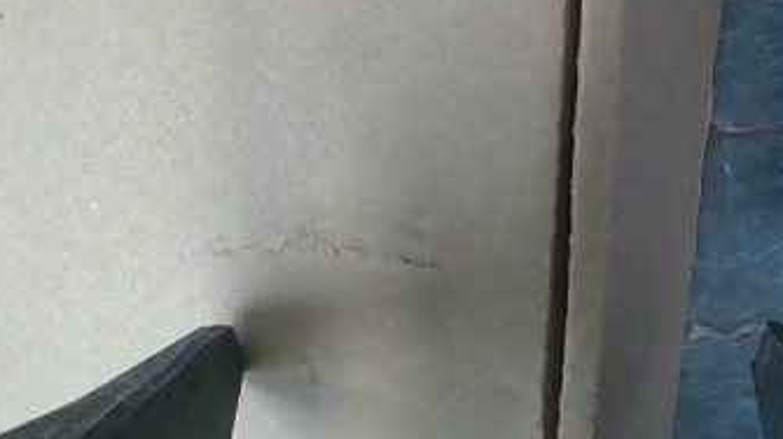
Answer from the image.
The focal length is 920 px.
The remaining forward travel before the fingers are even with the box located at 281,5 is 2.6 cm.
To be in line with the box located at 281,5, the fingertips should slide 2.9 cm left.
